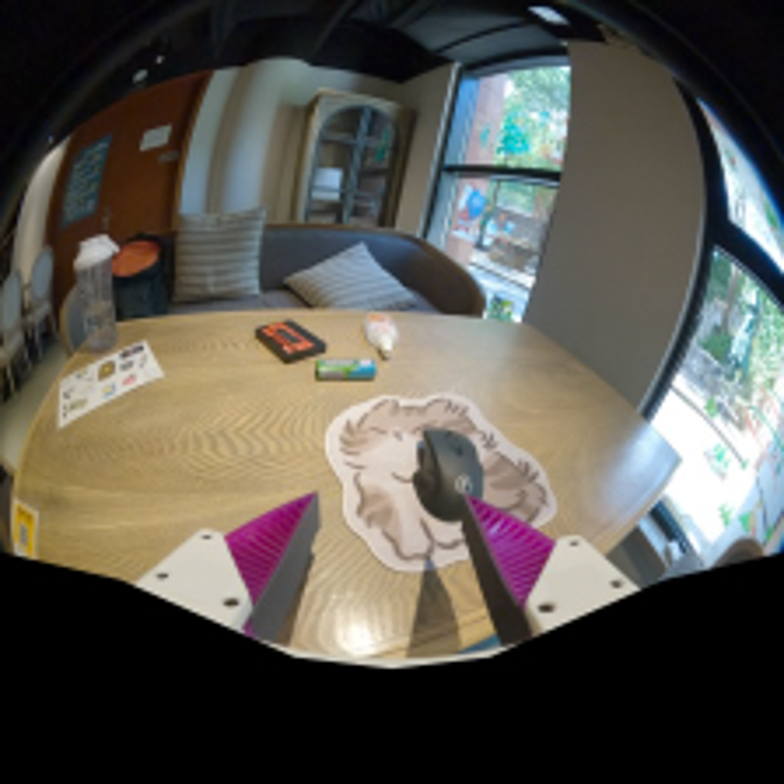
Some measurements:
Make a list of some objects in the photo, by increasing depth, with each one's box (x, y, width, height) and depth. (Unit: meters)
- black computer mouse: [413, 427, 70, 95], 0.281 m
- green battery: [315, 360, 59, 22], 0.432 m
- black orange cassette: [256, 322, 70, 42], 0.480 m
- white plastic bottle: [364, 312, 35, 48], 0.572 m
- striped pillow: [172, 210, 94, 94], 1.084 m
- striped pillow: [284, 242, 132, 70], 1.300 m
- brown leather sofa: [168, 224, 318, 94], 1.462 m
- wooden display cabinet: [294, 91, 119, 137], 1.829 m

